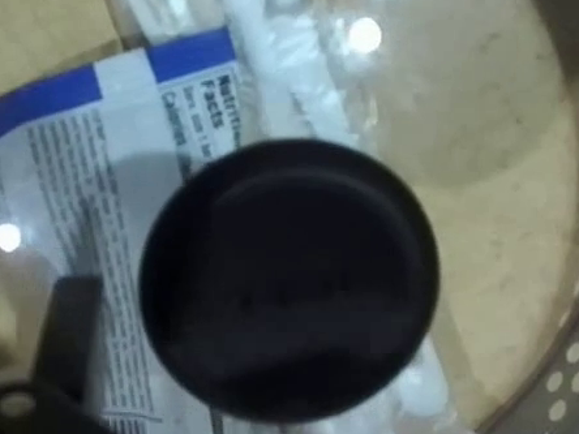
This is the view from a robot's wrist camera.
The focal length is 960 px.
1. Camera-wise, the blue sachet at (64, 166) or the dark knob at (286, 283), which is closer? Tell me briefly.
Looks like the dark knob.
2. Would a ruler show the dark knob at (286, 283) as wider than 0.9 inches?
yes
